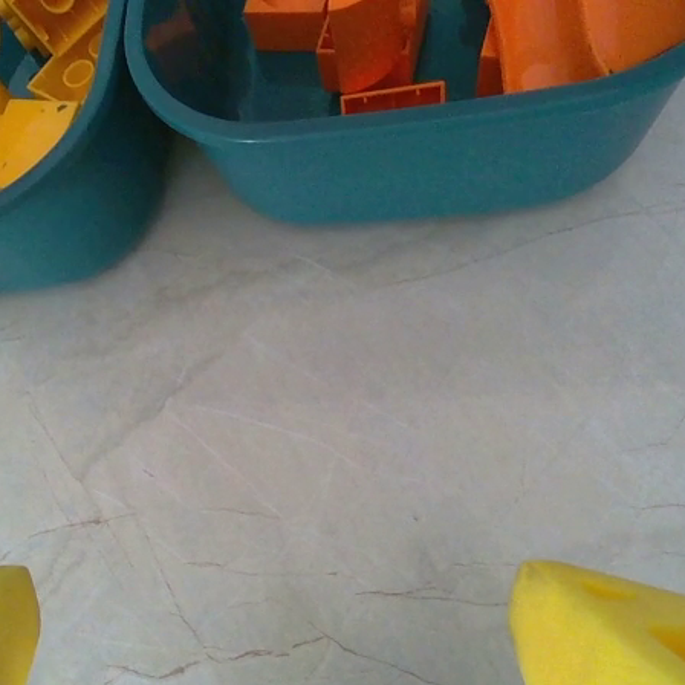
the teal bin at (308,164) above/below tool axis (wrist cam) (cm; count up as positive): +5.0
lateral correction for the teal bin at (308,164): right
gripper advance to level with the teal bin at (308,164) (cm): 10.4
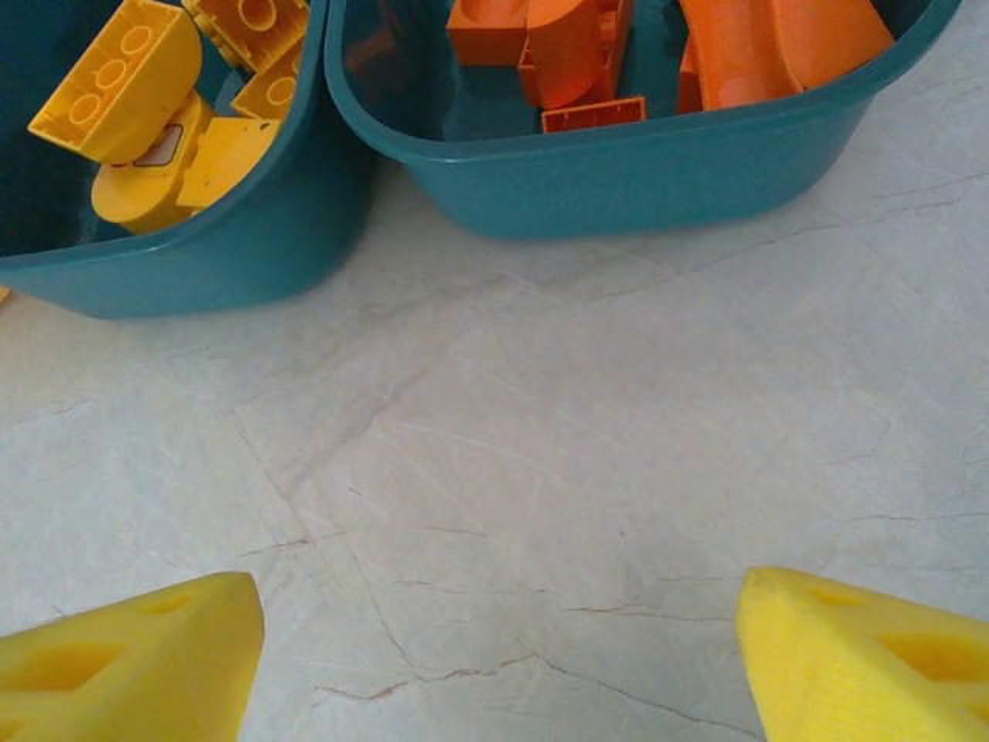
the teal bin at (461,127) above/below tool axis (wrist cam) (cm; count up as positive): +5.4
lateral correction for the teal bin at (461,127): left
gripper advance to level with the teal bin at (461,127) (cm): 18.6
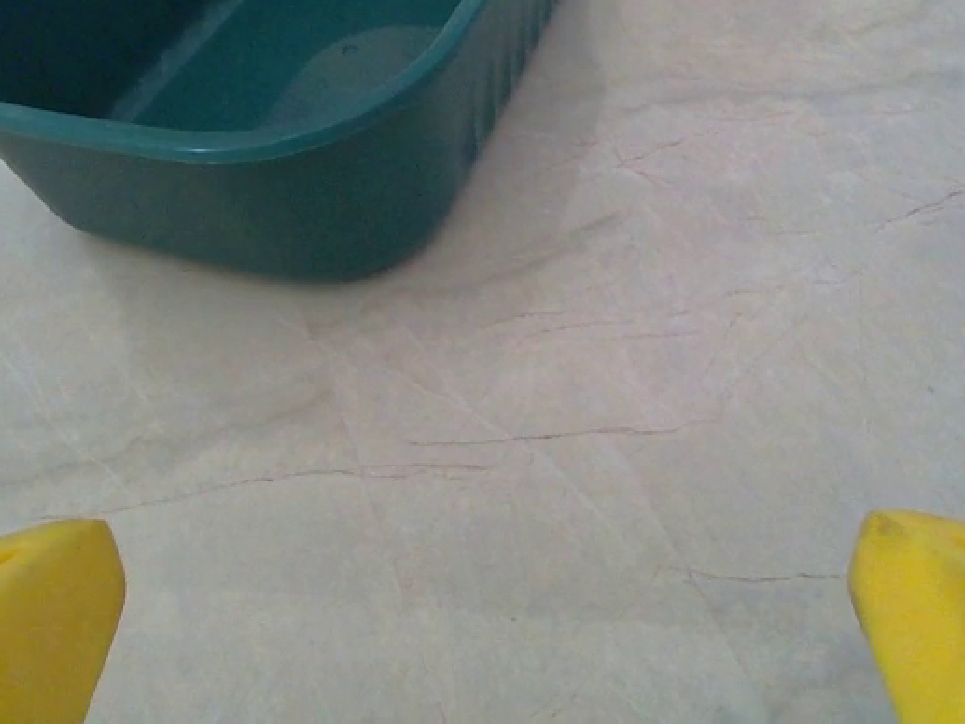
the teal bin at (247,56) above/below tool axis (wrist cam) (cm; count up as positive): +2.3
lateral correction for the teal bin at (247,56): left
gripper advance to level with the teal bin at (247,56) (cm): 23.2
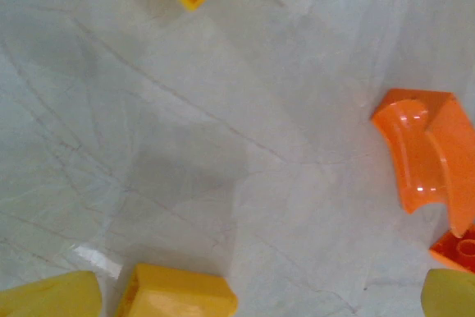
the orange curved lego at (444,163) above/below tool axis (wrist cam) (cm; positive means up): +1.4
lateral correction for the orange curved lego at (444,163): right
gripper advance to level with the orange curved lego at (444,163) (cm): 5.3
